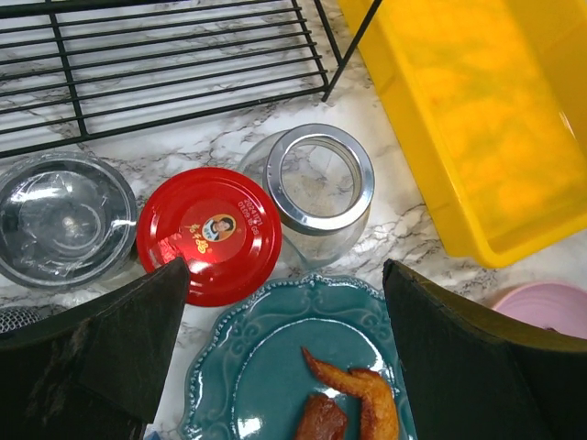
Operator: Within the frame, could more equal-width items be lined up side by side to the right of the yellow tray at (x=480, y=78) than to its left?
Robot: No.
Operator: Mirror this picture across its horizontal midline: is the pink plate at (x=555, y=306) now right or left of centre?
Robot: Right.
